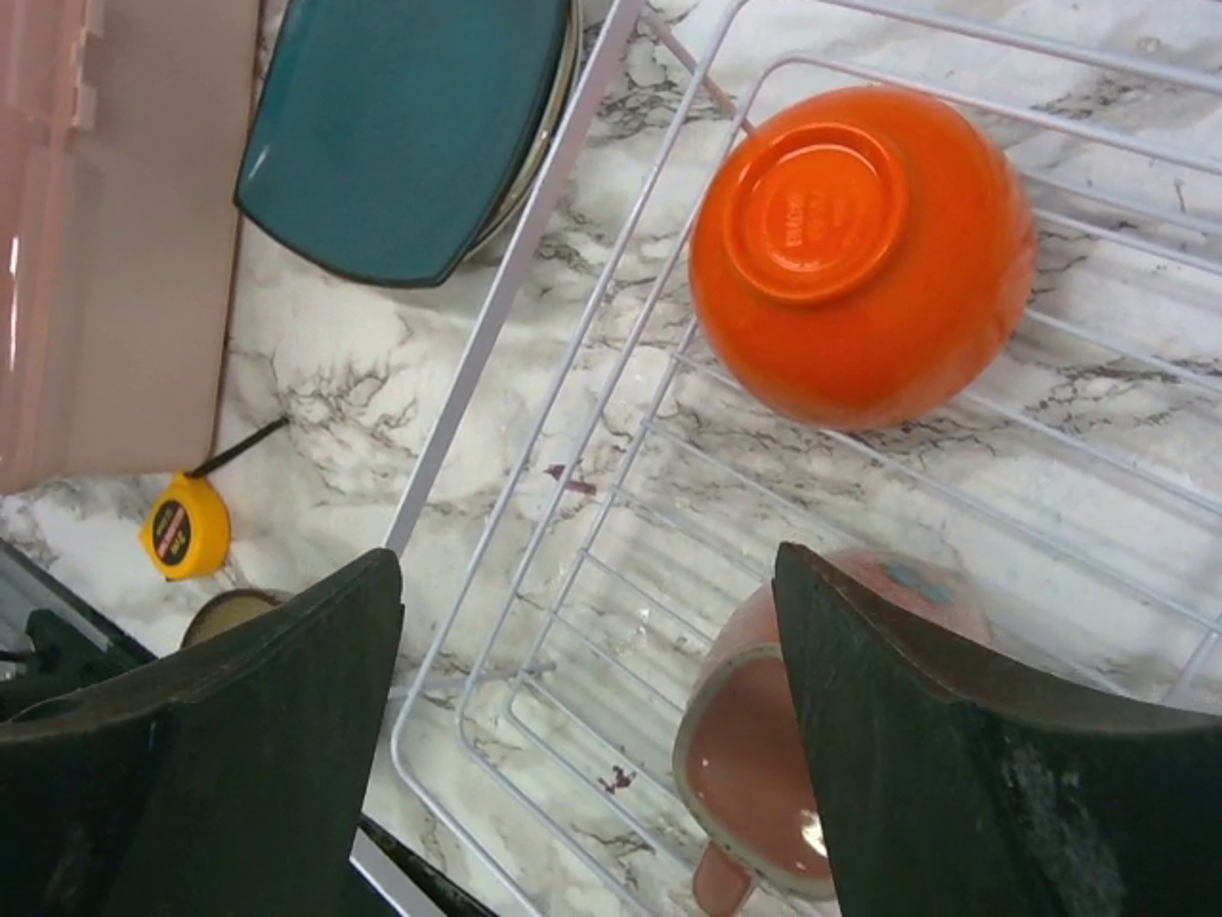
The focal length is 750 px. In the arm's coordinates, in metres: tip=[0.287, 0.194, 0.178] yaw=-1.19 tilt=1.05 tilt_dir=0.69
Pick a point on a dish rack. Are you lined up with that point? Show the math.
Dish rack: at (646, 505)
Spot straight below the gripper: (800, 548)
Error right in the picture ≈ -0.063 m
Error up in the picture ≈ 0.019 m
Picture right, in the arm's axes = (cos(yaw), sin(yaw)) = (cos(-1.19), sin(-1.19)) = (0.372, -0.928)
Picture up, in the arm's axes = (-sin(yaw), cos(yaw)) = (0.928, 0.372)
Move = error right × picture right + error up × picture up = -0.063 × (0.372, -0.928) + 0.019 × (0.928, 0.372) = (-0.006, 0.066) m
Goal = tip + move = (0.287, 0.194) + (-0.006, 0.066) = (0.281, 0.260) m
Length of the move = √((-0.006)² + 0.066²) = 0.066 m
Lined up (within 0.02 m)? 0.066 ≥ 0.02, so no
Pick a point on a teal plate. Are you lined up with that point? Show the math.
Teal plate: at (401, 106)
Spot straight below the gripper: (800, 548)
Error right in the picture ≈ -0.172 m
Error up in the picture ≈ 0.211 m
Picture right, in the arm's axes = (cos(yaw), sin(yaw)) = (cos(-1.19), sin(-1.19)) = (0.372, -0.928)
Picture up, in the arm's axes = (-sin(yaw), cos(yaw)) = (0.928, 0.372)
Move = error right × picture right + error up × picture up = -0.172 × (0.372, -0.928) + 0.211 × (0.928, 0.372) = (0.132, 0.238) m
Goal = tip + move = (0.287, 0.194) + (0.132, 0.238) = (0.419, 0.432) m
Length of the move = √(0.132² + 0.238²) = 0.272 m
Lined up (within 0.02 m)? 0.272 ≥ 0.02, so no
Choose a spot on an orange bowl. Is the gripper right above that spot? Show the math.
Orange bowl: at (863, 243)
Spot straight below the gripper: (800, 548)
Error right in the picture ≈ 0.044 m
Error up in the picture ≈ 0.083 m
Picture right, in the arm's axes = (cos(yaw), sin(yaw)) = (cos(-1.19), sin(-1.19)) = (0.372, -0.928)
Picture up, in the arm's axes = (-sin(yaw), cos(yaw)) = (0.928, 0.372)
Move = error right × picture right + error up × picture up = 0.044 × (0.372, -0.928) + 0.083 × (0.928, 0.372) = (0.093, -0.010) m
Goal = tip + move = (0.287, 0.194) + (0.093, -0.010) = (0.380, 0.184) m
Length of the move = √(0.093² + (-0.010)²) = 0.094 m
Lined up (within 0.02 m)? 0.094 ≥ 0.02, so no
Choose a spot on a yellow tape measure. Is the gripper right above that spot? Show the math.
Yellow tape measure: at (184, 533)
Spot straight below the gripper: (800, 548)
Error right in the picture ≈ -0.362 m
Error up in the picture ≈ 0.009 m
Picture right, in the arm's axes = (cos(yaw), sin(yaw)) = (cos(-1.19), sin(-1.19)) = (0.372, -0.928)
Picture up, in the arm's axes = (-sin(yaw), cos(yaw)) = (0.928, 0.372)
Move = error right × picture right + error up × picture up = -0.362 × (0.372, -0.928) + 0.009 × (0.928, 0.372) = (-0.126, 0.339) m
Goal = tip + move = (0.287, 0.194) + (-0.126, 0.339) = (0.161, 0.533) m
Length of the move = √((-0.126)² + 0.339²) = 0.362 m
Lined up (within 0.02 m)? 0.362 ≥ 0.02, so no
